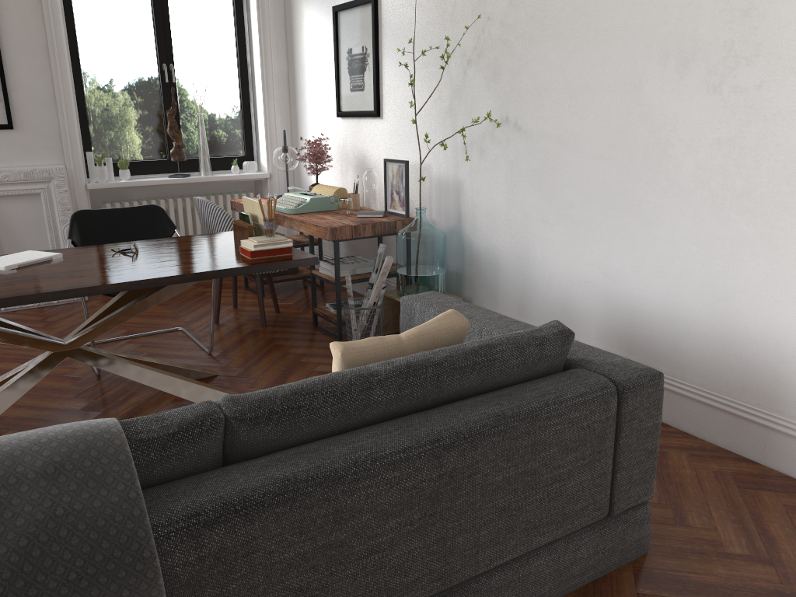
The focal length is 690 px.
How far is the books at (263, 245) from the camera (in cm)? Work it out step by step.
Endpoints: (240, 245), (292, 240)
Real span ≈ 25.6 cm
Apparent span = √((292 - 240)² + (245 - 240)²) = 52 px
Distance from the camera = focal length · real span / apparent span = 690 · 25.6 / 52 = 339.7 cm
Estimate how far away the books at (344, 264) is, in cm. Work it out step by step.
Endpoints: (319, 265), (373, 265)
Real span ≈ 36.1 cm
Apparent span = 373 - 319 = 54 px
Distance from the camera = focal length · real span / apparent span = 690 · 36.1 / 54 = 461.3 cm
